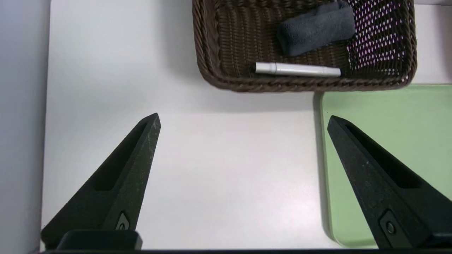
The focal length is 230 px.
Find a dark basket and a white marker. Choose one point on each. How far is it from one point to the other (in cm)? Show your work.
Dark basket: pixel (212, 76), depth ~ 26.8 cm
White marker: pixel (297, 70), depth ~ 35.2 cm
Offset in the image plane ~ 13.0 cm
Depth offset = 35.2 - 26.8 = 8.4 cm
Distance = sqrt(offset in the image plane**2 + depth offset**2) = sqrt(13.0**2 + 8.4**2) = 15.5 cm
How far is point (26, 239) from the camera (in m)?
0.305
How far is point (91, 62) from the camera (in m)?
0.348
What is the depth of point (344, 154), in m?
0.107
